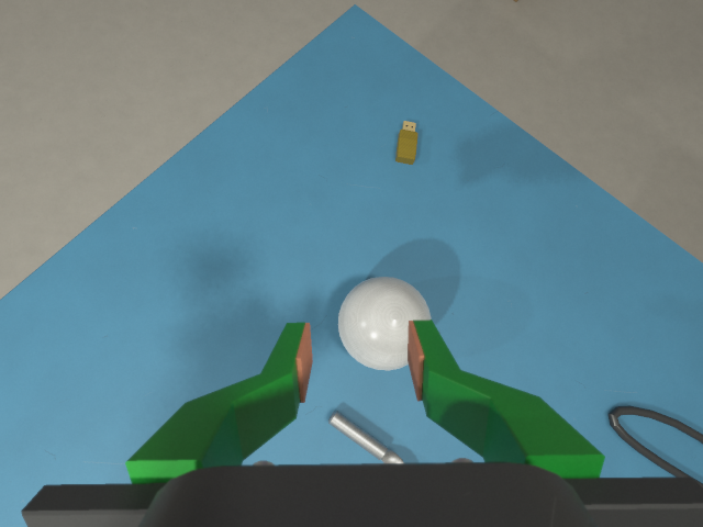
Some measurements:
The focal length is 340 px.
In this image, is the spot at (2, 493) over 470 mm away from the camera?
A: No
B: Yes
=> A: No
What's the depth of the plug seen at (406, 144) in this frame?
A: 321 mm
B: 516 mm
=> A: 321 mm
How much distance separates the camera from the ball seen at (380, 321)?
A: 110 mm
B: 218 mm
=> B: 218 mm
distance camera the spot at (285, 197)
A: 975 mm
B: 1751 mm
C: 543 mm
D: 303 mm
=> D: 303 mm
Depth-wise, which is further back, the spot at (234, 90) or the spot at (680, 299)?
A: the spot at (234, 90)
B: the spot at (680, 299)
=> A: the spot at (234, 90)
please estimate depth for the spot at (163, 23)
A: 1324 mm
B: 813 mm
=> A: 1324 mm
What's the distance to the spot at (111, 82) from the camera position?
A: 1231 mm
B: 602 mm
=> A: 1231 mm
